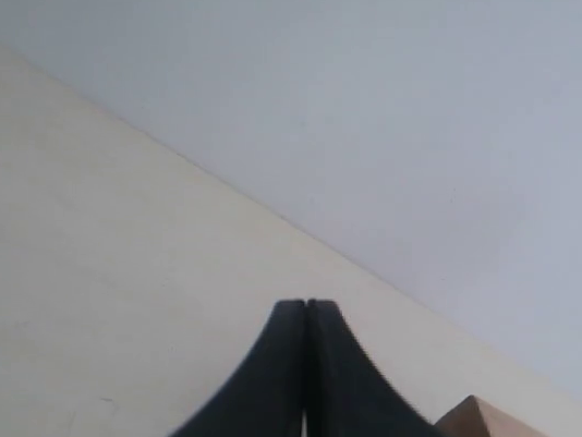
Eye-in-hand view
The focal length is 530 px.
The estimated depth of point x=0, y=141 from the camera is 48cm.
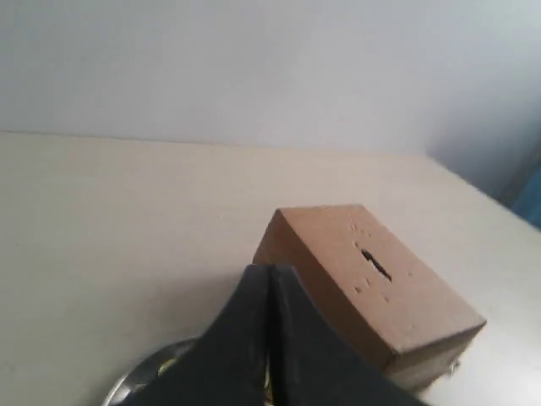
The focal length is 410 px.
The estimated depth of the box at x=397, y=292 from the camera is 39cm.
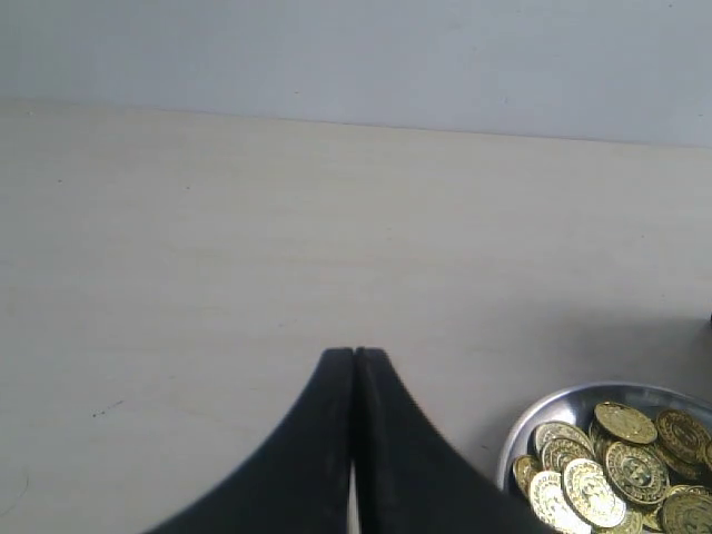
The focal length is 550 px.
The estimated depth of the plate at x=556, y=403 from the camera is 32cm.
